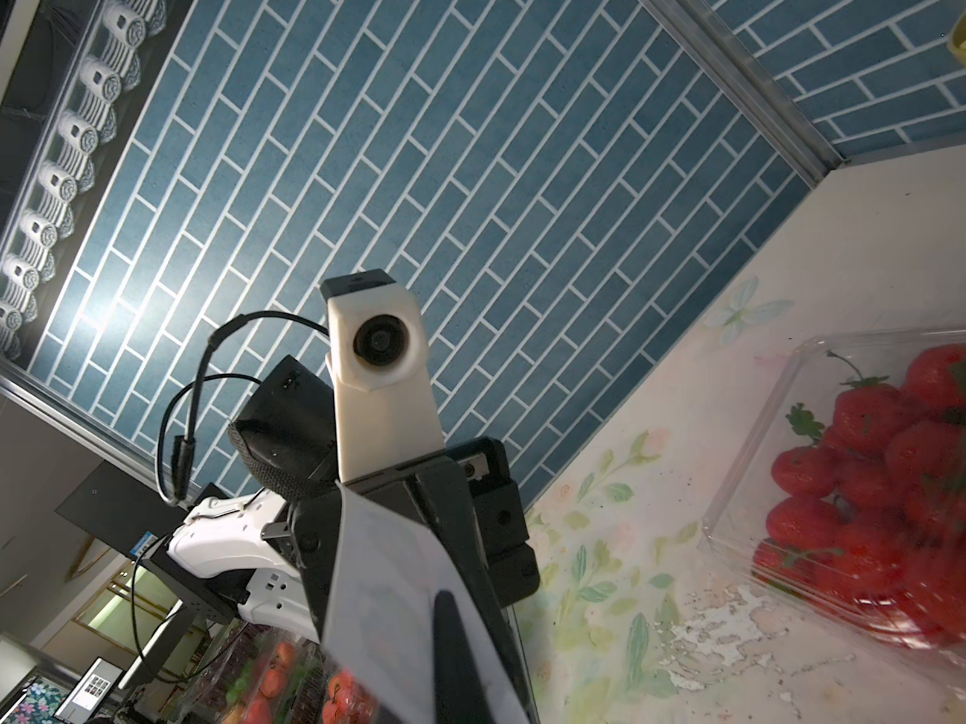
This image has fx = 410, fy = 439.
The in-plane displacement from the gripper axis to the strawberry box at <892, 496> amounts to 11.6in right and 3.6in down.
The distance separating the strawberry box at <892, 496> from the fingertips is 13.3in.
